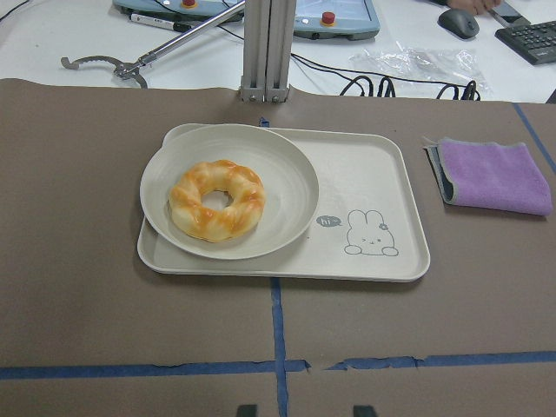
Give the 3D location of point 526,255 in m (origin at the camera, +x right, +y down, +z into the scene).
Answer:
(0.283, 0.051, 0.459)

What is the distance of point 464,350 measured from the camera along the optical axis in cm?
38.3

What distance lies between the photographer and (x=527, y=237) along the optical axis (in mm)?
476

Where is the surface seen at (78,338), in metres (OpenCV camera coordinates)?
(-0.178, 0.114, 0.359)

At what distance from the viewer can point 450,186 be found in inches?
19.85

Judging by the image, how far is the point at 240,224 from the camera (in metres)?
0.42

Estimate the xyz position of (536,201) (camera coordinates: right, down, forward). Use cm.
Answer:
(31.3, -1.2, 48.8)

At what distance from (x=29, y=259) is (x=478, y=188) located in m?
0.51

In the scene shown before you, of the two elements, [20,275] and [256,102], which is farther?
[256,102]

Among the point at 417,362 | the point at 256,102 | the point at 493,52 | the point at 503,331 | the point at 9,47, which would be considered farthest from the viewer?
the point at 493,52

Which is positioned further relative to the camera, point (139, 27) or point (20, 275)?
point (139, 27)

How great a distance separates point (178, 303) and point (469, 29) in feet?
3.15

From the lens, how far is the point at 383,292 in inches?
16.35

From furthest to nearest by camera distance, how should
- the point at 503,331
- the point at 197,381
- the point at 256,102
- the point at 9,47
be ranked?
the point at 9,47, the point at 256,102, the point at 503,331, the point at 197,381

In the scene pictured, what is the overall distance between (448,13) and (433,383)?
946mm

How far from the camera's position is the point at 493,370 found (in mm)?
374

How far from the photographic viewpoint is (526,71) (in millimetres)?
908

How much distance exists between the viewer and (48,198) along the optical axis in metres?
0.45

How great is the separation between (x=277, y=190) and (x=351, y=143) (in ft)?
0.46

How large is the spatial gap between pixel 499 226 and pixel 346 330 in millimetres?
243

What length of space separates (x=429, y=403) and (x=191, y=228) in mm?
273

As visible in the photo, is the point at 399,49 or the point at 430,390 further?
the point at 399,49

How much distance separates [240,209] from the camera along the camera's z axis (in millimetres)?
425
